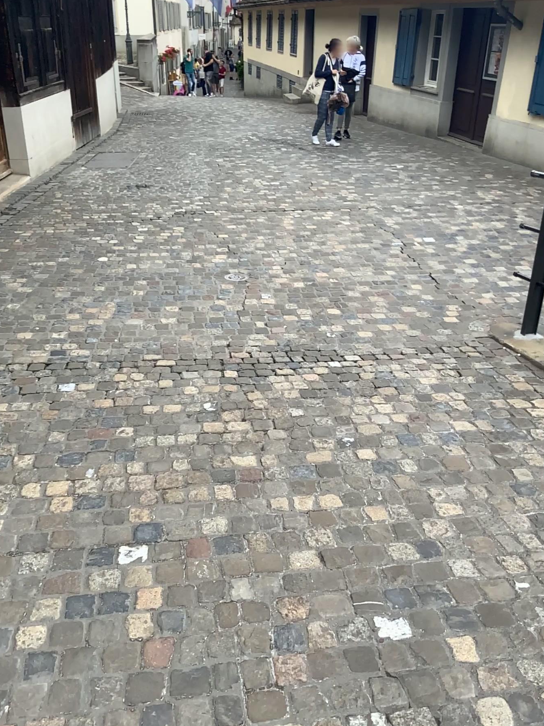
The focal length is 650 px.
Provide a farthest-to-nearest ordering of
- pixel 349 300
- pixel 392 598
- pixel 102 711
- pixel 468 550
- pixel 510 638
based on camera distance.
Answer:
pixel 349 300, pixel 468 550, pixel 392 598, pixel 510 638, pixel 102 711

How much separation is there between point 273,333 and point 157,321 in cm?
74

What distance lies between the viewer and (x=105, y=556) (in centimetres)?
211

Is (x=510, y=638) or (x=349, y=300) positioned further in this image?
(x=349, y=300)

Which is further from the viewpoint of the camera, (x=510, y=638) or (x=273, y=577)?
(x=273, y=577)

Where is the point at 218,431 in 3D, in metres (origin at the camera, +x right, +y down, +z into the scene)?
(-0.24, 0.30, 2.87)

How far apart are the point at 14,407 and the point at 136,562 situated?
4.23ft

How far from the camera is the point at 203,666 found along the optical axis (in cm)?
172

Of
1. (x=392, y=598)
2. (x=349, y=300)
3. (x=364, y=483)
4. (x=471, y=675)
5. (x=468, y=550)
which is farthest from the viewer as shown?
(x=349, y=300)

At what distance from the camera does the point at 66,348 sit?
144 inches

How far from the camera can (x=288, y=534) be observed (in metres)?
2.24

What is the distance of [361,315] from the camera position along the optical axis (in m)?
4.25

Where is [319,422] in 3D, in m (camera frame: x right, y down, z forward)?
(0.22, 0.27, 2.97)

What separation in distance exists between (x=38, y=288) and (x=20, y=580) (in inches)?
116

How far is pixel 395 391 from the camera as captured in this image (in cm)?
327

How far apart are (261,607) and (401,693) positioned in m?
0.46

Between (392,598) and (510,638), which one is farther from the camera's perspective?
(392,598)

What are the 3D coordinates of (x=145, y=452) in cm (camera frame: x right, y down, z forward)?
(-53, 37, 270)

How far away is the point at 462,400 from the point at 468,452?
0.50 meters

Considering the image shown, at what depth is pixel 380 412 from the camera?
3061 millimetres

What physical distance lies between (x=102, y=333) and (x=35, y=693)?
97.6 inches

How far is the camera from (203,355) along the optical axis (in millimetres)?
3633

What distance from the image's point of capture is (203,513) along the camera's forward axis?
2.34 metres
